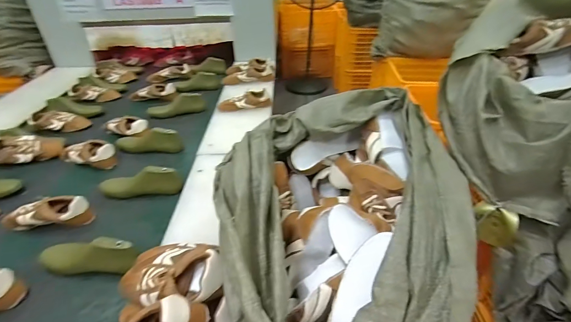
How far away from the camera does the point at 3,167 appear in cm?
109.2

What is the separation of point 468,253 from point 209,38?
173.8cm

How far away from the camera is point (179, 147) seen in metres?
1.154

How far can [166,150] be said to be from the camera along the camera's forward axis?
1128 millimetres

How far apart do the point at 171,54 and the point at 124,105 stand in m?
0.667

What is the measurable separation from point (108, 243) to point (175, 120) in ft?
2.565

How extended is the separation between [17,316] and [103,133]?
87.8cm

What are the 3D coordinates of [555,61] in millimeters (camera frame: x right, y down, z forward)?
(749, -276, 853)

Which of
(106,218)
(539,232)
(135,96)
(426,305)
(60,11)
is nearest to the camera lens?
(426,305)

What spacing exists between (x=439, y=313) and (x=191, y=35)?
179.2 cm

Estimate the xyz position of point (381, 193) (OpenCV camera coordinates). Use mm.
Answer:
(185, 63, 597)

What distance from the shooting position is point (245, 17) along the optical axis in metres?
1.725

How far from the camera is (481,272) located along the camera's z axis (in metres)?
1.039

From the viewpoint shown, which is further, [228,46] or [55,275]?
[228,46]

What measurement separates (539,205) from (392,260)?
51.5cm

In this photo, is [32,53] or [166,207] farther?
[32,53]

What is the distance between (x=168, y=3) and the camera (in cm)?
165.5

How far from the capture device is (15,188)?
98.2cm

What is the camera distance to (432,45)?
5.624ft

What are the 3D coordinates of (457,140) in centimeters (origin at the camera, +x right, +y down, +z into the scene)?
(47.9, -5.7, 86.1)

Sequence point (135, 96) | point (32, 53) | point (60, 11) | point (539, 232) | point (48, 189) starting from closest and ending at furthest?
point (539, 232), point (48, 189), point (135, 96), point (60, 11), point (32, 53)

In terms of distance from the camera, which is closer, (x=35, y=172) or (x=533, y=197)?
(x=533, y=197)

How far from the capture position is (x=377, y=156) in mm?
660
